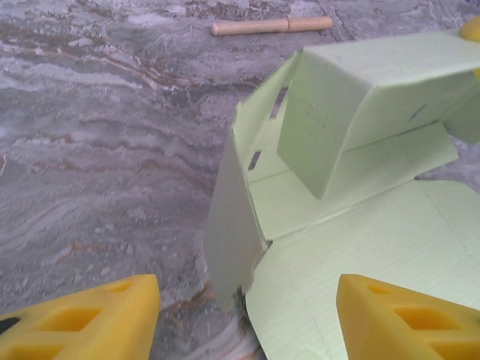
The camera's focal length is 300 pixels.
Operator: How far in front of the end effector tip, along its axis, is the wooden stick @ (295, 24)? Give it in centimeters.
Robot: approx. 26.1 centimeters
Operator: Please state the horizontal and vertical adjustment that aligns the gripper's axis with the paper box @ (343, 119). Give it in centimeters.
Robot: right: 3.1 centimeters, up: 4.8 centimeters
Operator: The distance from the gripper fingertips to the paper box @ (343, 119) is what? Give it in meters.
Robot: approx. 0.063 meters
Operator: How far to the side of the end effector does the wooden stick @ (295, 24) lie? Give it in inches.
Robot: right: 1.9 inches
